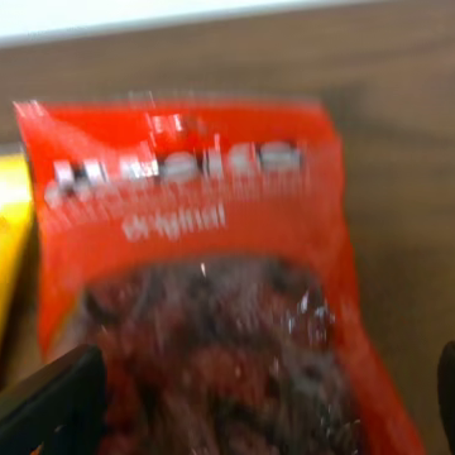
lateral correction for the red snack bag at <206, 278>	Left
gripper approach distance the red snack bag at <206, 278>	2.6 centimeters
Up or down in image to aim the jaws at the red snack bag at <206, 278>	Up
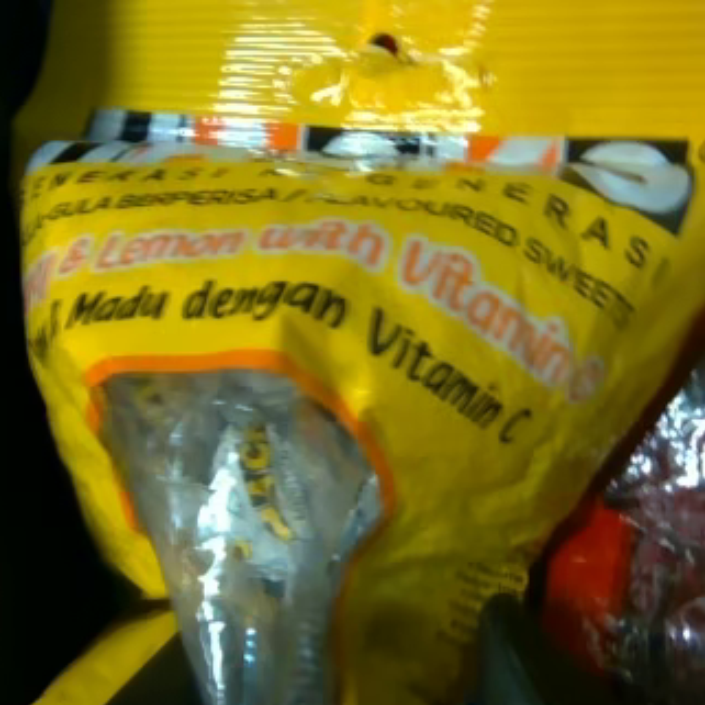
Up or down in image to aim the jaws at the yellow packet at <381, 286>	Up
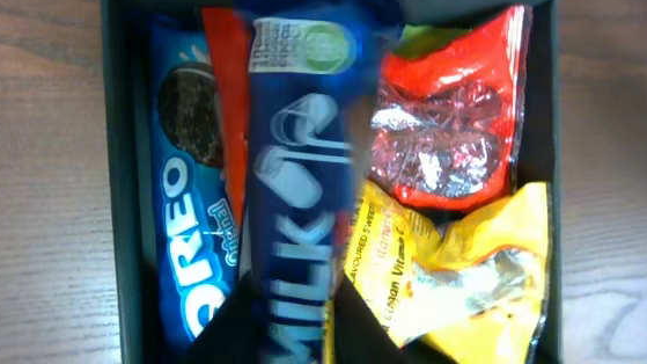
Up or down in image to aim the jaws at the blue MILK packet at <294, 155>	Up
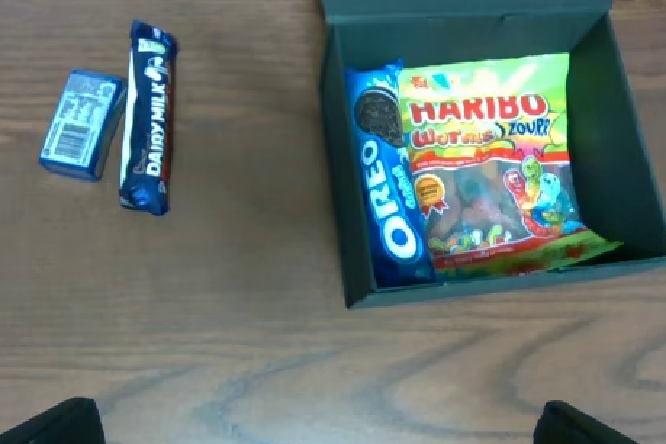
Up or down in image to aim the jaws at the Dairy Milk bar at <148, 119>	Up
